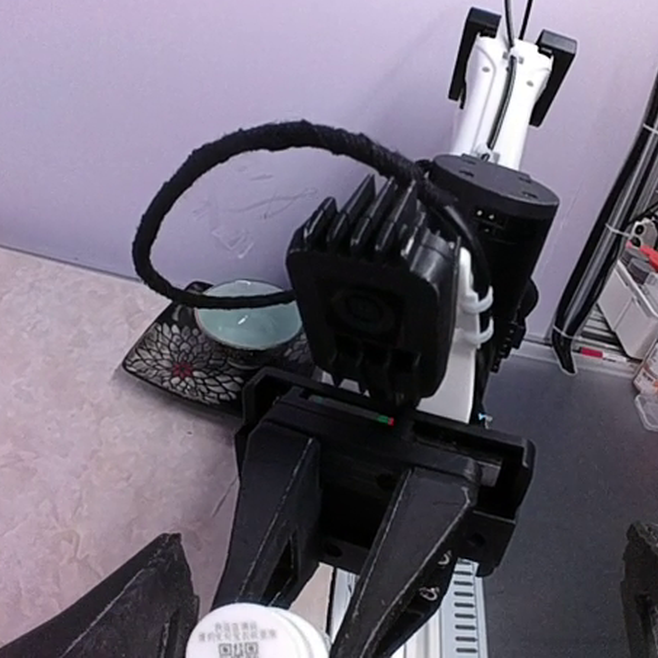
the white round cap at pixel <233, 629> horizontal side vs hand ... left
